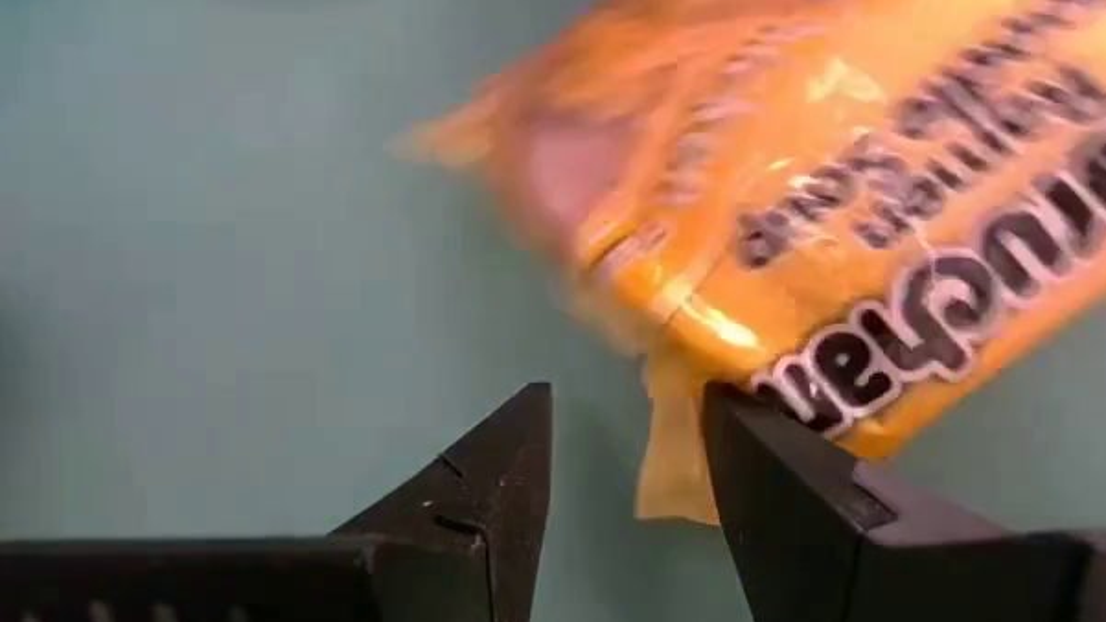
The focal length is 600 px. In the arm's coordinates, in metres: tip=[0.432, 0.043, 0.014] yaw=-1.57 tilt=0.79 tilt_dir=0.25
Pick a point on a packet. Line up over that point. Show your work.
Packet: at (672, 468)
Going straight down, the gripper lands at: (647, 417)
Gap right in the image ≈ 0.004 m
Gap up in the image ≈ -0.009 m
Image right, in the arm's axes = (cos(yaw), sin(yaw)) = (cos(-1.57), sin(-1.57)) = (0.001, -1.000)
Image up, in the arm's axes = (-sin(yaw), cos(yaw)) = (1.000, 0.001)
Move = gap right × image right + gap up × image up = 0.004 × (0.001, -1.000) + (-0.009) × (1.000, 0.001) = (-0.009, -0.004) m
Target = tip + move = (0.432, 0.043) + (-0.009, -0.004) = (0.423, 0.039) m
Distance to move = √((-0.009)² + (-0.004)²) = 0.010 m
Lined up before the move (within 0.02 m)? 0.010 < 0.02, so yes
